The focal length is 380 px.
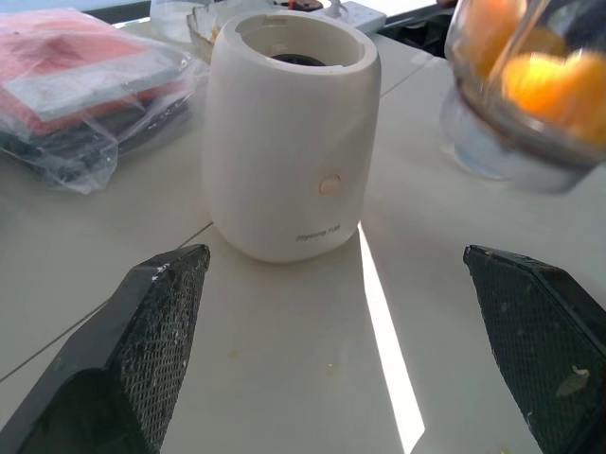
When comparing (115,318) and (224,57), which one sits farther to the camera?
(224,57)

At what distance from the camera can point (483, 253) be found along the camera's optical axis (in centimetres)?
9.4

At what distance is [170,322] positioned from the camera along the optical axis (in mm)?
75

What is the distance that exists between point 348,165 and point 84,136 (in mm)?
230

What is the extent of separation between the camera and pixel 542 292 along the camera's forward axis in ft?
0.232

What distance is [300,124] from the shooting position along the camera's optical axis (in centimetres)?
23.0

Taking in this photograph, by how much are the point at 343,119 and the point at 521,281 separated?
0.178m

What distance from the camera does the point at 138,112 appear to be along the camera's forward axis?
360 millimetres

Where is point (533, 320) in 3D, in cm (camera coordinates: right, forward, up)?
(4.6, 7.3, -1.8)

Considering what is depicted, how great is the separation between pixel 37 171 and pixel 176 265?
0.321m

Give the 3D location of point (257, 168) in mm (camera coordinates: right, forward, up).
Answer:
(-30, 249, 40)

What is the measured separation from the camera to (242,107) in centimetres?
23.3

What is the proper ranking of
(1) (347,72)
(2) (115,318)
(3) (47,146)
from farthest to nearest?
(3) (47,146) > (1) (347,72) > (2) (115,318)

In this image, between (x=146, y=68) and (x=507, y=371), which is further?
(x=146, y=68)

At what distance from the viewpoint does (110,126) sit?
1.106 feet

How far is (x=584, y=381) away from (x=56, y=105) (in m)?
0.383

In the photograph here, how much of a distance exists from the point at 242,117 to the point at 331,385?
184mm

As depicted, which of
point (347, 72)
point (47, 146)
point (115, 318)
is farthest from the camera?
point (47, 146)

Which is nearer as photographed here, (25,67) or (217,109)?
(217,109)

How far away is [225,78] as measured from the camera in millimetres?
232

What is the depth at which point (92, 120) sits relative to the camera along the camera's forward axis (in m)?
0.323

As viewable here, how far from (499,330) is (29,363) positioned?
26.7 centimetres

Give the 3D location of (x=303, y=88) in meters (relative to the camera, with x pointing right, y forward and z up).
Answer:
(0.001, 0.221, 0.083)
